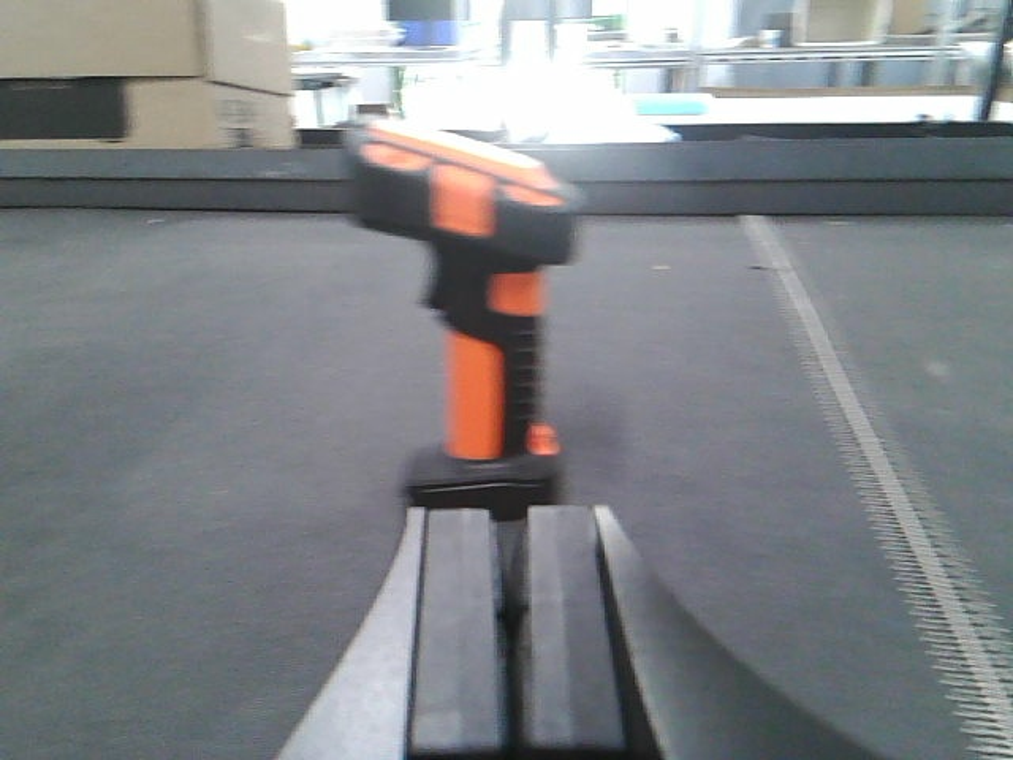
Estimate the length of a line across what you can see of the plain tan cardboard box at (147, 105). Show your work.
True size ≈ 8.5 cm
Endpoints: (147, 79), (147, 148)
Size in pixels = 148 - 79 = 69 px
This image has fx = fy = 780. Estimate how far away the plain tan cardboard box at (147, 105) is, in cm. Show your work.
Distance from the camera = focal length * true size / size in pixels = 780 * 8.5 / 69 = 96.1 cm
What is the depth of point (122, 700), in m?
0.286
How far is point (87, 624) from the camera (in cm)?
32.3
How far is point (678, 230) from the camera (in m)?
0.867
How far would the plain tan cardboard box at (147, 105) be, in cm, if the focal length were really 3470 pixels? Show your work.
Distance from the camera = focal length * true size / size in pixels = 3470 * 8.5 / 69 = 427.5 cm
